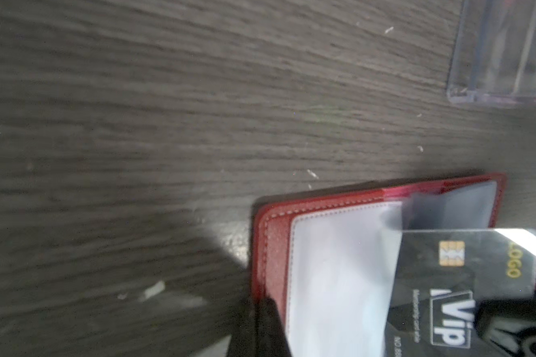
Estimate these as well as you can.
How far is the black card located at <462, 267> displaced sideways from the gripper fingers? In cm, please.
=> 8.7 centimeters right
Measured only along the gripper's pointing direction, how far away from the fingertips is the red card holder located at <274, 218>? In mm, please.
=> approx. 13 millimeters
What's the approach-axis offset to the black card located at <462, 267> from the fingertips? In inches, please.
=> approx. 0.8 inches
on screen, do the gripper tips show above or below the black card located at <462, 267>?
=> below
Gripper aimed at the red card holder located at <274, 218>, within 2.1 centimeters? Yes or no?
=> no
